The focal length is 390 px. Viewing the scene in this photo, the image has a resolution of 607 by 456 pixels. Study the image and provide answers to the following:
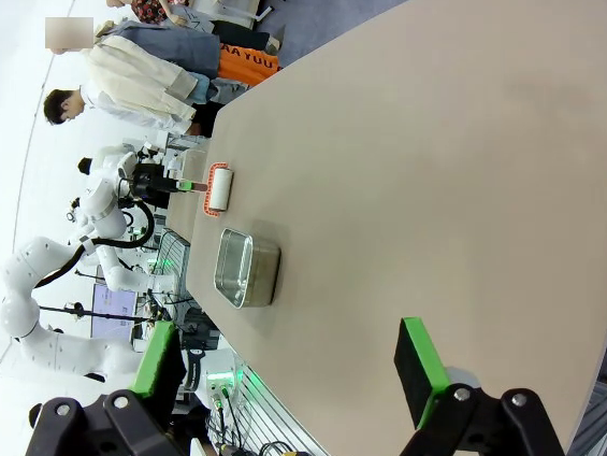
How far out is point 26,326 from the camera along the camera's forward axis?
0.794 meters

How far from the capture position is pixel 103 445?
8.7 centimetres

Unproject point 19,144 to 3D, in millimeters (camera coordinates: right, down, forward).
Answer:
(-3771, -1115, 4127)

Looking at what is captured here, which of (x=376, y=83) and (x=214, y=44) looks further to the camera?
(x=214, y=44)

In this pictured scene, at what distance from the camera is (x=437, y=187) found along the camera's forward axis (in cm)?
37.4

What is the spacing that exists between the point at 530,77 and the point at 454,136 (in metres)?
0.099

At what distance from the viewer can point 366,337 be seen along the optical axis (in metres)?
0.428

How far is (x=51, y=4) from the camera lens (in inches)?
154.27

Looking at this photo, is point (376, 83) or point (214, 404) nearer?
point (376, 83)

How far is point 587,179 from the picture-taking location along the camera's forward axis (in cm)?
23.5

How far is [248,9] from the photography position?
395.2 centimetres

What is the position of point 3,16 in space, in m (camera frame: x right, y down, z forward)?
(-4.154, -2.954, 3.641)

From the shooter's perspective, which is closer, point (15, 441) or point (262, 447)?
point (262, 447)

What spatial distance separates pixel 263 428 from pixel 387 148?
0.786 m

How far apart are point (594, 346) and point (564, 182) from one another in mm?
126

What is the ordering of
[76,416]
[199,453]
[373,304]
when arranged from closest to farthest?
1. [76,416]
2. [373,304]
3. [199,453]

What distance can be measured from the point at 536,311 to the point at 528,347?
0.096 ft

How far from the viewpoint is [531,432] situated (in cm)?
7.5

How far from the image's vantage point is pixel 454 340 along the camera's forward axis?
1.058ft

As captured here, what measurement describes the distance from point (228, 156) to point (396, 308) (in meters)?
0.741

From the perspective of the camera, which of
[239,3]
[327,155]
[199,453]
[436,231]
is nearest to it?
[436,231]

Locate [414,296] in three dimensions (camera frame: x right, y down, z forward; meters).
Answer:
(0.111, 0.068, 0.377)

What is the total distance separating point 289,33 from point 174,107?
198.4cm
